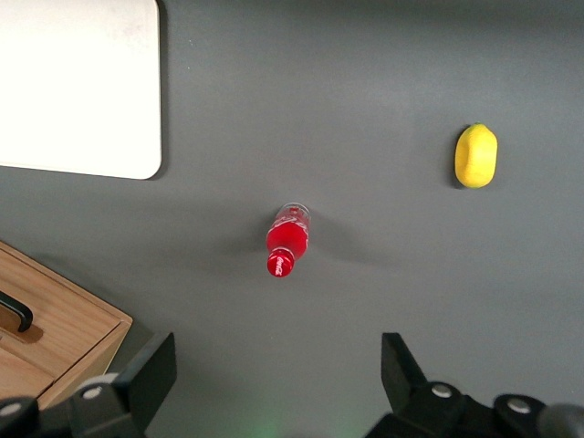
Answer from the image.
**How much more remote from the camera is pixel 307,301 than pixel 28,381? Answer in inches. Return JSON.**
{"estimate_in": 6}

**For this image, determine the depth of pixel 406,47. Answer in inches. Return JSON.**
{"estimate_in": 19}

**How far off is pixel 406,47 from pixel 484,91? Answer in inches. Return JSON.**
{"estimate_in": 5}

**If you measured from the camera, how much farther would pixel 244,265 be than pixel 484,91? Answer in inches. Return JSON.**
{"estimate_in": 4}

